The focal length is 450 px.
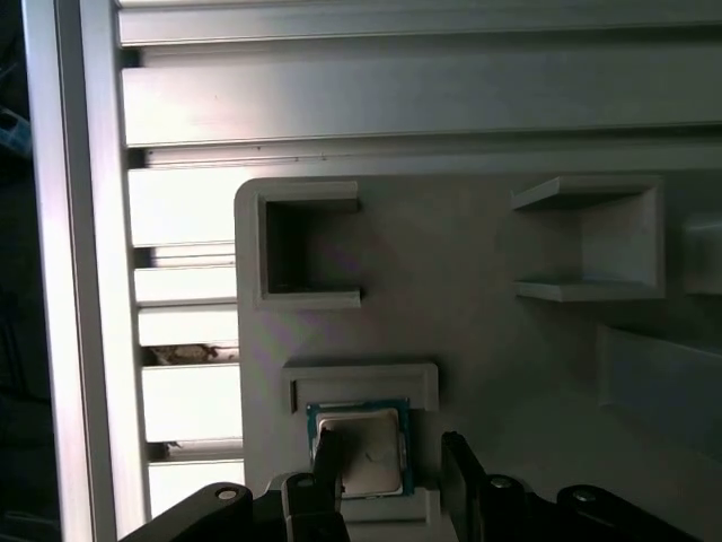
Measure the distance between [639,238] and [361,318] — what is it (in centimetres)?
9.8

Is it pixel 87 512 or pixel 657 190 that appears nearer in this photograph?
pixel 657 190

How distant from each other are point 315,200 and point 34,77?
0.434 ft

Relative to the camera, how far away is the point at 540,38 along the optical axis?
7.02 inches

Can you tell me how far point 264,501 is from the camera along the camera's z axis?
0.11 metres

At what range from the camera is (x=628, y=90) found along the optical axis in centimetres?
17.9

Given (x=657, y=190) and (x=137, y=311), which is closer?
(x=657, y=190)

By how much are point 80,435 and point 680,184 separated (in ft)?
0.86

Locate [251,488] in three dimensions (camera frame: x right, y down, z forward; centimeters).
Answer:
(-4.3, 8.3, 17.4)

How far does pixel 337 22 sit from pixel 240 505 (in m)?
0.17

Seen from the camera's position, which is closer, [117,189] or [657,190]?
[657,190]

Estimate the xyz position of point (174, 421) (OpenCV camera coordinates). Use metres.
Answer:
(-0.077, 0.059, 0.182)

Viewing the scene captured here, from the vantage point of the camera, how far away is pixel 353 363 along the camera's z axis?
6.84 inches

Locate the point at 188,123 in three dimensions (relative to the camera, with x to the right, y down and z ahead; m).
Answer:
(-0.069, -0.061, 0.176)

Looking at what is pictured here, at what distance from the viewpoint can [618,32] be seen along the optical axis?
0.585ft

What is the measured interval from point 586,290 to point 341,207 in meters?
0.08

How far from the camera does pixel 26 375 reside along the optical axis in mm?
997

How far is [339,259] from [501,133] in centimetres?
8.3

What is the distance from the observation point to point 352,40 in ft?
0.58

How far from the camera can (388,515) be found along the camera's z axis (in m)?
0.17

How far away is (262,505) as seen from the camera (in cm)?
10.8
